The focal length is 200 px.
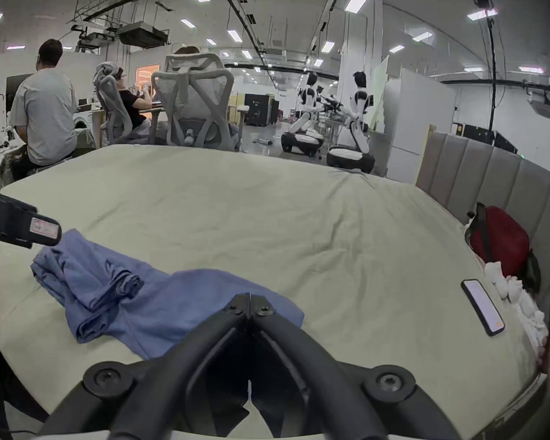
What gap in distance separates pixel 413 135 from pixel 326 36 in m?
5.276

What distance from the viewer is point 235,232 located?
0.406 meters

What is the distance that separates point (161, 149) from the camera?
959mm

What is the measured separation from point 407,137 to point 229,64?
6.839m

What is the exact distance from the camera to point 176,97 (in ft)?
3.023

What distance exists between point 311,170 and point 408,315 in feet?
2.484

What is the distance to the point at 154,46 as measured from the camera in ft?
14.385

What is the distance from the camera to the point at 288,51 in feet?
19.615

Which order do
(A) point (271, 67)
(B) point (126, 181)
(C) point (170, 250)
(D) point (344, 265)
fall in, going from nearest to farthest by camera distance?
1. (C) point (170, 250)
2. (D) point (344, 265)
3. (B) point (126, 181)
4. (A) point (271, 67)

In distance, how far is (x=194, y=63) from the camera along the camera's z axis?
2.614 ft

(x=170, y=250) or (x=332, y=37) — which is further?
(x=332, y=37)

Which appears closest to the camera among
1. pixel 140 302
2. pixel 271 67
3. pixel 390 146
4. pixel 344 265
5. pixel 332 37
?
pixel 140 302

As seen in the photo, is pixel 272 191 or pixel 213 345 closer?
pixel 213 345

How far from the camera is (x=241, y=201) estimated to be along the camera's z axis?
528 millimetres

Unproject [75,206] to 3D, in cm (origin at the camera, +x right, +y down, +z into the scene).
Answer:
(-52.3, -2.6, 36.3)

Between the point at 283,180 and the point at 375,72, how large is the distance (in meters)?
3.874

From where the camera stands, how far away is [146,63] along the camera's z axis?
4654 millimetres

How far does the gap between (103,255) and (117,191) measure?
347mm

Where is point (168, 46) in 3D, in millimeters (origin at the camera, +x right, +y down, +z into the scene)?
(-3408, -5774, 4453)

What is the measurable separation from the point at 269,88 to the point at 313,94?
4540mm

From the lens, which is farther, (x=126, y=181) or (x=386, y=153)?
(x=386, y=153)

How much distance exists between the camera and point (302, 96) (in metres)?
3.160

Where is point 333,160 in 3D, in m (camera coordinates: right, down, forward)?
(0.848, -0.838, 2.790)
